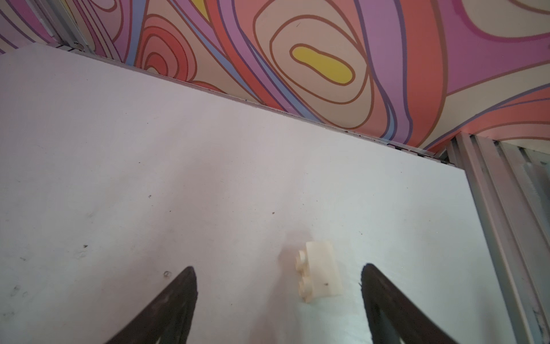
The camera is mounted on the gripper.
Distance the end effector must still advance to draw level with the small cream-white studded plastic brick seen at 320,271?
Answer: About 2.3 cm
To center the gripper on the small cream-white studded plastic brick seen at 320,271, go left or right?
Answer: Right
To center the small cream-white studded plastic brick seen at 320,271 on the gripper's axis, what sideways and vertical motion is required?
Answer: 2.9 cm right, 2.5 cm down
